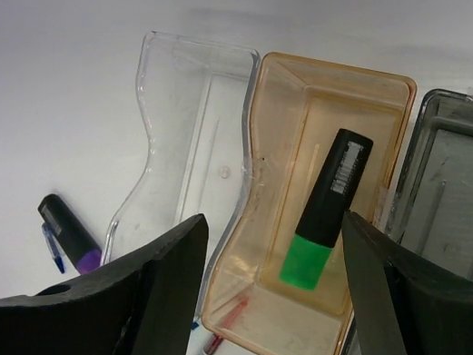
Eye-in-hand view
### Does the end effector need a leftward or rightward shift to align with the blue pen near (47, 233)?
left

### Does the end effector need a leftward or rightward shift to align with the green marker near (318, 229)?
right

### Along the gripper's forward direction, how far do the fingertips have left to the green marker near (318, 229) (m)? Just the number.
0.034

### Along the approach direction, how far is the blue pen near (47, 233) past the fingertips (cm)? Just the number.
9.3

